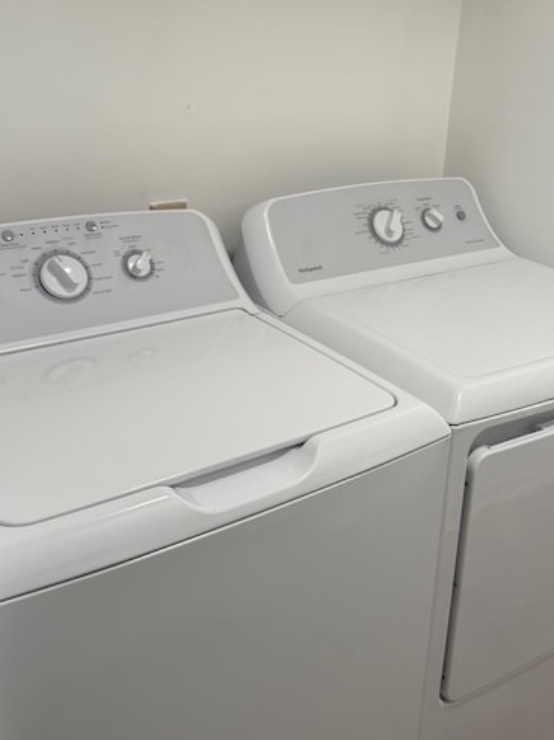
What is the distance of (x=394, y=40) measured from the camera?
5.97 ft

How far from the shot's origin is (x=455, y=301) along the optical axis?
159 cm

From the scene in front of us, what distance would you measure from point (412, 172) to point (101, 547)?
4.21 ft

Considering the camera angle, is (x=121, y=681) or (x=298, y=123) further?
(x=298, y=123)

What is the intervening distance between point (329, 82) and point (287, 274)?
17.8 inches

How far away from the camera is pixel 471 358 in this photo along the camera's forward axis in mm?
1346

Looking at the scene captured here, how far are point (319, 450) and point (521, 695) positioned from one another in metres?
0.75

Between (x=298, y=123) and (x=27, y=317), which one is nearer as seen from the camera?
(x=27, y=317)

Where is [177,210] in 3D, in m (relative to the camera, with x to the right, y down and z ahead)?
(-0.17, -0.28, 1.56)

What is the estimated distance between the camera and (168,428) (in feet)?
3.74

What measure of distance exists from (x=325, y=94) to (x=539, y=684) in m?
1.17

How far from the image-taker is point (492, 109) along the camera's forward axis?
1.85 meters

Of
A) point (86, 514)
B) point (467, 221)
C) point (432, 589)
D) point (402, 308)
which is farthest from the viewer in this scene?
point (467, 221)

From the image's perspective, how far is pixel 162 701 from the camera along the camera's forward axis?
1.07 m

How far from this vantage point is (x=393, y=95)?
6.13 ft

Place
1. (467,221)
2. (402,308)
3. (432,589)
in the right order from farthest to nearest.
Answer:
(467,221)
(402,308)
(432,589)

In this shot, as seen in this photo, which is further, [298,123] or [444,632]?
[298,123]

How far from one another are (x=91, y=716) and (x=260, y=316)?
70cm

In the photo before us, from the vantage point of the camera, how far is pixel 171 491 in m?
1.02

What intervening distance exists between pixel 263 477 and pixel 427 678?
52 cm

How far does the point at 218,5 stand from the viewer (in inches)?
62.1

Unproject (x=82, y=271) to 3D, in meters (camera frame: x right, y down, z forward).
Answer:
(-0.30, -0.15, 1.42)

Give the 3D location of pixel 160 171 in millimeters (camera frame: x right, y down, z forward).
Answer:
(-210, -361, 1638)
